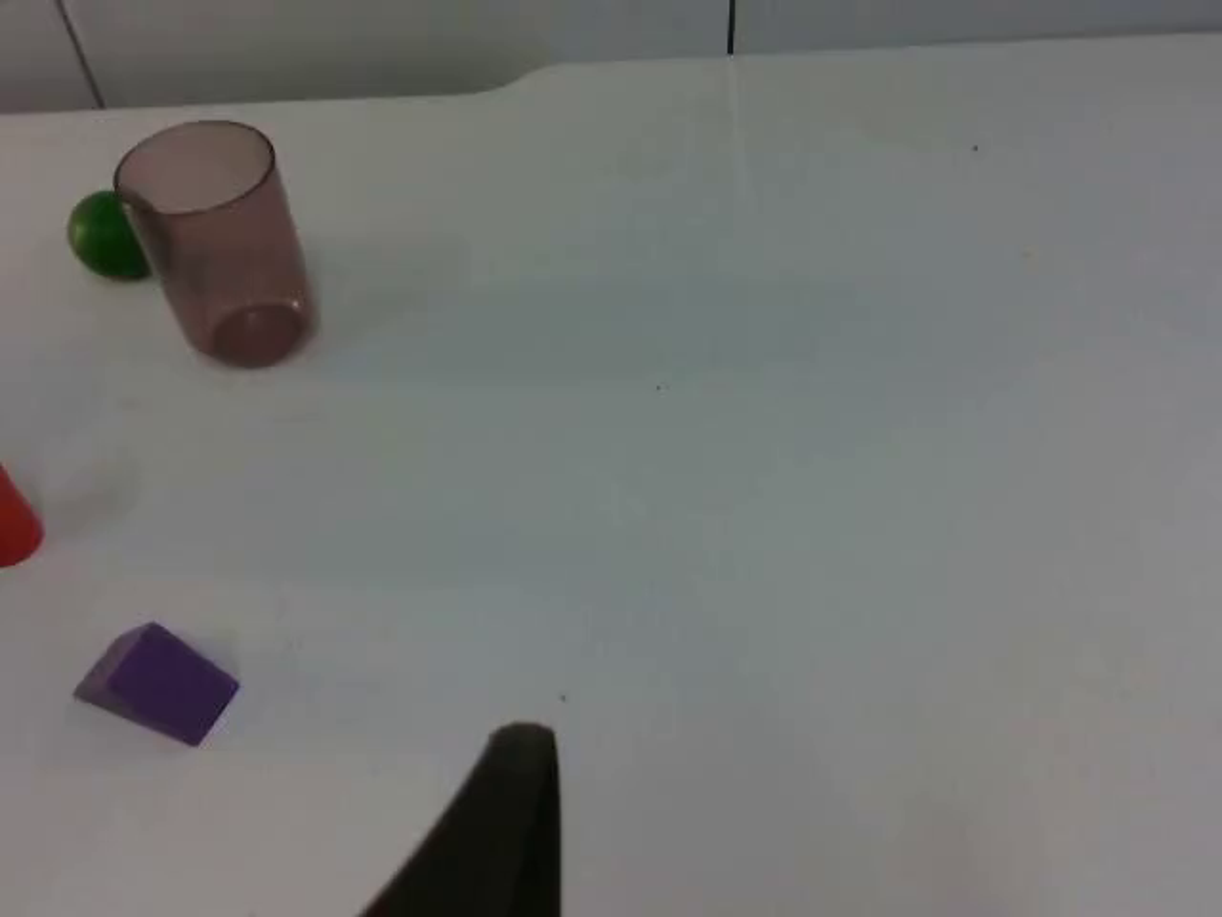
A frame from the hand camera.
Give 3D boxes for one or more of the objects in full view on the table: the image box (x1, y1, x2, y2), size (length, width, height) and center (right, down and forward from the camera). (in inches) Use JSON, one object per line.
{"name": "purple block", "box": [74, 623, 239, 747], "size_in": [1.9, 1.2, 1.4], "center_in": [-6.7, 3.3, 17.0]}

